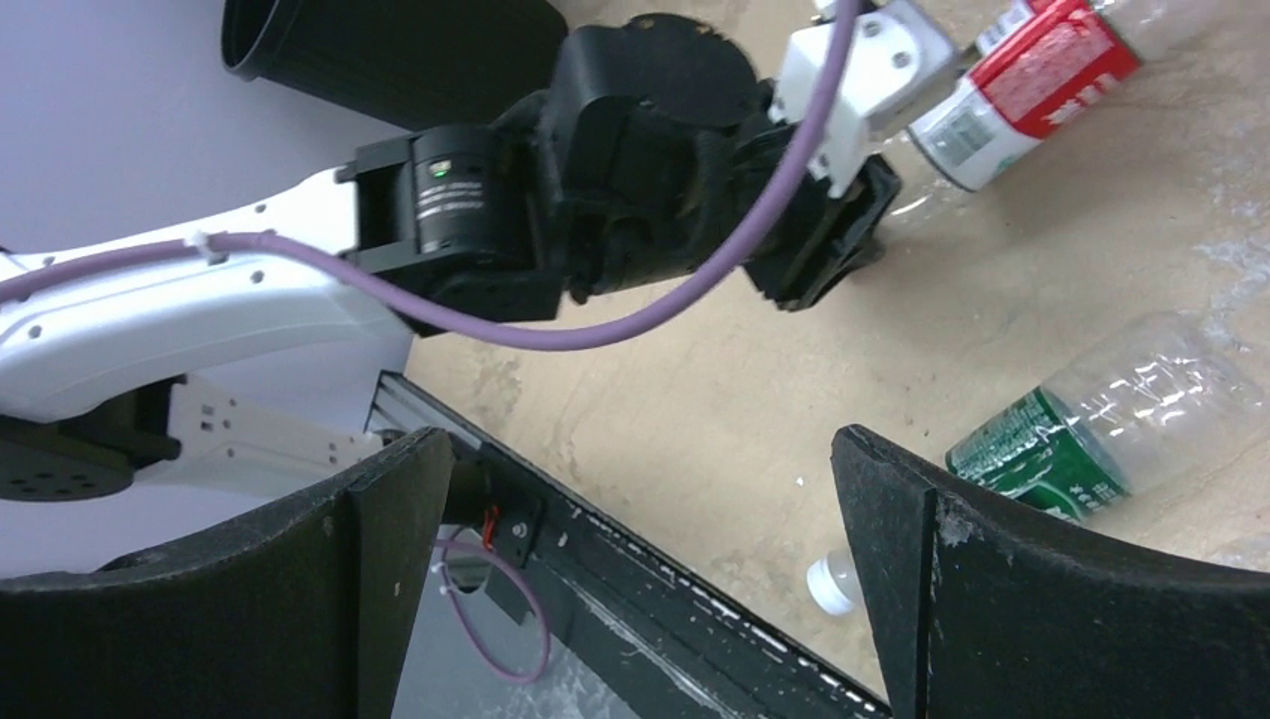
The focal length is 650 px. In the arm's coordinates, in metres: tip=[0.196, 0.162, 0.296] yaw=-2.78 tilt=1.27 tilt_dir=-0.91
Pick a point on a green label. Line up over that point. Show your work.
Green label: at (1020, 456)
Where the gripper would land: (1006, 491)
Error right in the image ≈ 0.025 m
Error up in the image ≈ 0.012 m
Image right, in the arm's axes = (cos(yaw), sin(yaw)) = (cos(-2.78), sin(-2.78)) = (-0.935, -0.354)
Image up, in the arm's axes = (-sin(yaw), cos(yaw)) = (0.354, -0.935)
Move = error right * image right + error up * image up = 0.025 * (-0.935, -0.354) + 0.012 * (0.354, -0.935) = (-0.019, -0.020) m
New position = tip + move = (0.196, 0.162) + (-0.019, -0.020) = (0.177, 0.142) m
Distance to move = sqrt((-0.019)^2 + (-0.020)^2) = 0.028 m
Lined up already (within 0.02 m)? 0.028 >= 0.02, so no
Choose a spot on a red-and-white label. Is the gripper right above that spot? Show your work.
Red-and-white label: at (1061, 60)
Where the gripper would land: (1006, 491)
Error right in the image ≈ 0.072 m
Error up in the image ≈ 0.179 m
Image right, in the arm's axes = (cos(yaw), sin(yaw)) = (cos(-2.78), sin(-2.78)) = (-0.935, -0.354)
Image up, in the arm's axes = (-sin(yaw), cos(yaw)) = (0.354, -0.935)
Move = error right * image right + error up * image up = 0.072 * (-0.935, -0.354) + 0.179 * (0.354, -0.935) = (-0.004, -0.193) m
New position = tip + move = (0.196, 0.162) + (-0.004, -0.193) = (0.192, -0.031) m
Distance to move = sqrt((-0.004)^2 + (-0.193)^2) = 0.193 m
Lined up (within 0.02 m)? 0.193 >= 0.02, so no
